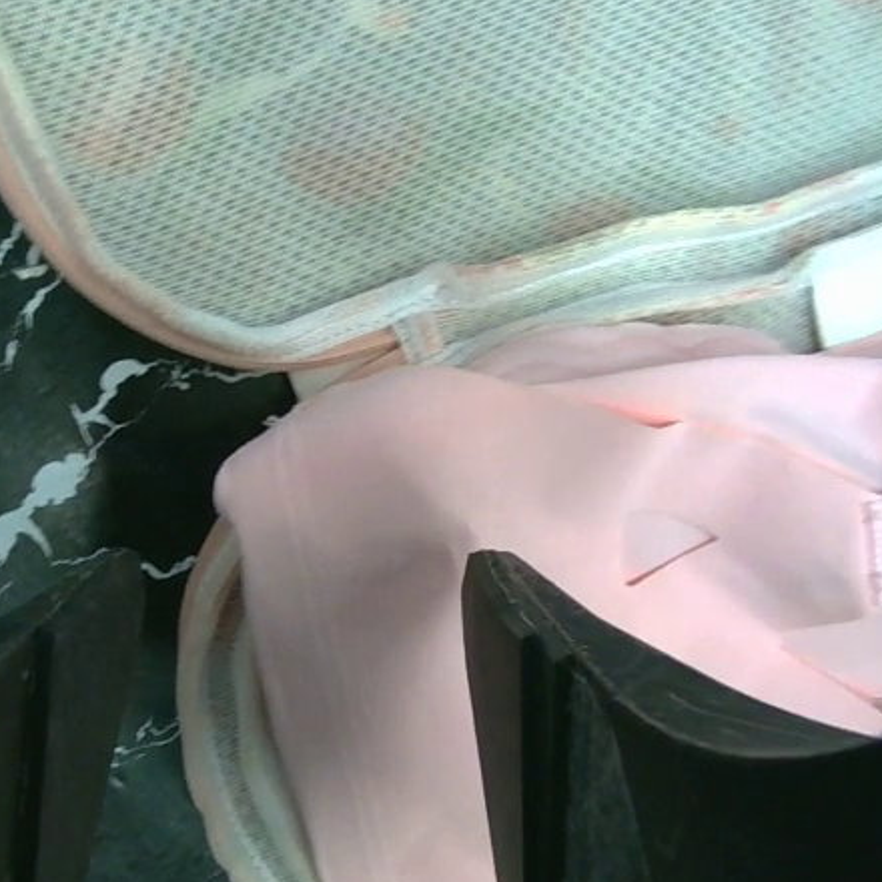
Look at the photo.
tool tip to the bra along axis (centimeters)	1
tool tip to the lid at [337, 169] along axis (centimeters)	8
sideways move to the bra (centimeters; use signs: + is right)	11
